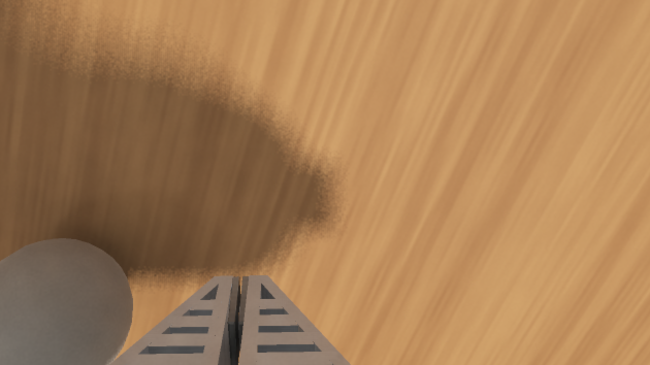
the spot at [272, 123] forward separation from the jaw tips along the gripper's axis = 3 centimetres
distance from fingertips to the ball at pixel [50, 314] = 4 centimetres
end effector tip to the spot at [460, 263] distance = 7 centimetres
